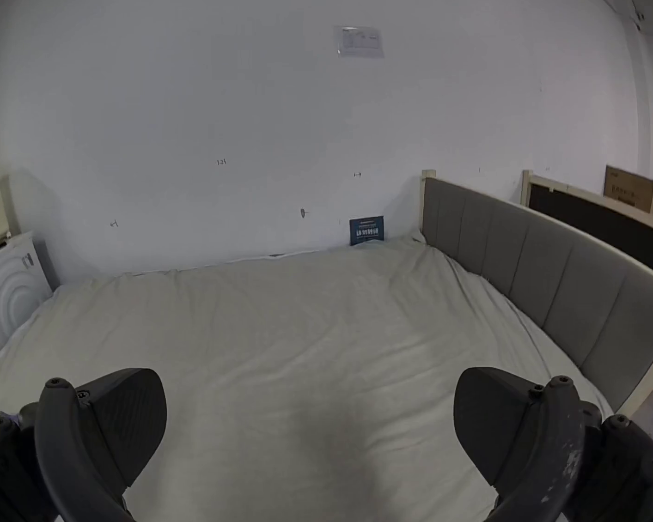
Please give distance of the surface at <330, 245> from the surface at <365, 124>. Tell me briefly.
Estimated: 608 mm.

If I drew a straight line from the surface at <179, 338> to the surface at <457, 227>, how long would it be? Tell me briefly.
About 1046 mm apart.

closer one? the surface at <330, 245> / the surface at <365, 124>
Tell me briefly.
The surface at <365, 124> is the nearer one.

please estimate depth for the surface at <426, 144>
Tell me briefly.
1175 mm from the camera.

Which of the two, the surface at <179, 338> or the surface at <457, 227>, is further from the camera? Tell me briefly.
The surface at <457, 227> is further away.

